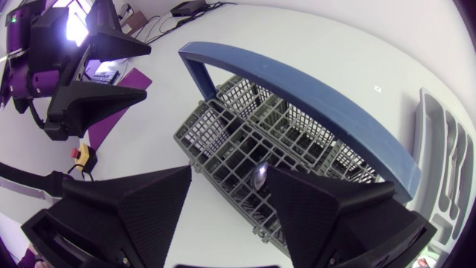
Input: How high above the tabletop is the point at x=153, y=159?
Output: 0 mm
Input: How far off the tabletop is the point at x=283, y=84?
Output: 219 mm
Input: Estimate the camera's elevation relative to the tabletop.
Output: 278 mm
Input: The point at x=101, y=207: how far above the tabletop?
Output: 245 mm
